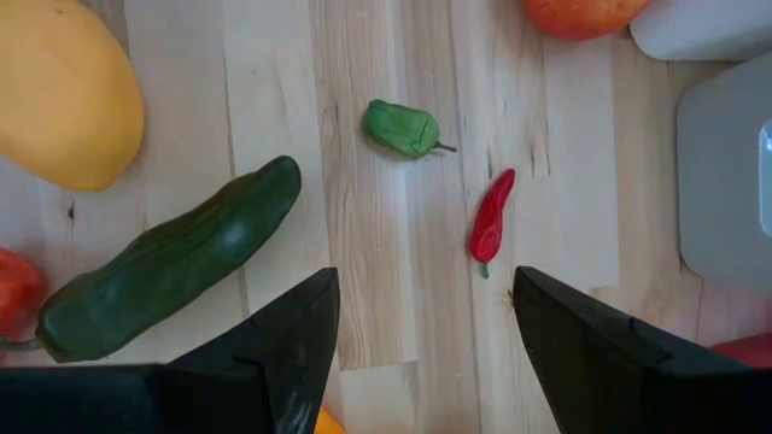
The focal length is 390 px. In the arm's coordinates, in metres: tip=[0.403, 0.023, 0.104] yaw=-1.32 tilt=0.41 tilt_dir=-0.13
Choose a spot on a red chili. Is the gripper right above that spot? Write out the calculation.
Red chili: at (489, 221)
Where the gripper would land: (379, 257)
Error right in the image ≈ 0.059 m
Error up in the image ≈ 0.020 m
Image right, in the arm's axes = (cos(yaw), sin(yaw)) = (cos(-1.32), sin(-1.32)) = (0.248, -0.969)
Image up, in the arm's axes = (-sin(yaw), cos(yaw)) = (0.969, 0.248)
Move = error right · image right + error up · image up = 0.059 · (0.248, -0.969) + 0.020 · (0.969, 0.248) = (0.034, -0.052) m
New position = tip + move = (0.403, 0.023) + (0.034, -0.052) = (0.437, -0.029) m
Length of the move = √(0.034² + (-0.052)²) = 0.062 m
Lined up (within 0.02 m)? 0.062 ≥ 0.02, so no
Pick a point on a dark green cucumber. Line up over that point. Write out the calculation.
Dark green cucumber: at (118, 299)
Where the gripper would land: (379, 257)
Error right in the image ≈ -0.115 m
Error up in the image ≈ -0.014 m
Image right, in the arm's axes = (cos(yaw), sin(yaw)) = (cos(-1.32), sin(-1.32)) = (0.248, -0.969)
Image up, in the arm's axes = (-sin(yaw), cos(yaw)) = (0.969, 0.248)
Move = error right · image right + error up · image up = -0.115 · (0.248, -0.969) + (-0.014) · (0.969, 0.248) = (-0.042, 0.108) m
New position = tip + move = (0.403, 0.023) + (-0.042, 0.108) = (0.361, 0.131) m
Length of the move = √((-0.042)² + 0.108²) = 0.116 m
Already lined up (within 0.02 m)? 0.116 ≥ 0.02, so no
